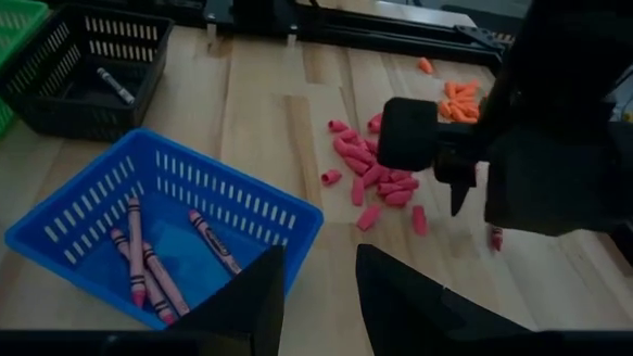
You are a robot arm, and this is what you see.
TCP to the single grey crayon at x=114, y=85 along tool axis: 11 inches
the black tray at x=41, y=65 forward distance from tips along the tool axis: 10 inches
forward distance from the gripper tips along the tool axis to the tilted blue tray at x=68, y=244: 4 inches
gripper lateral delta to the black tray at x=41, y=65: 9 inches left
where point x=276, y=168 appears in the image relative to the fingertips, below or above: above
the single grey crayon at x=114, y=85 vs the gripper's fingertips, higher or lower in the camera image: higher
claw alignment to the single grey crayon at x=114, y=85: 7 inches left; 1 inch up
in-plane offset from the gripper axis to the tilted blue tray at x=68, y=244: 6 inches left; 2 inches down
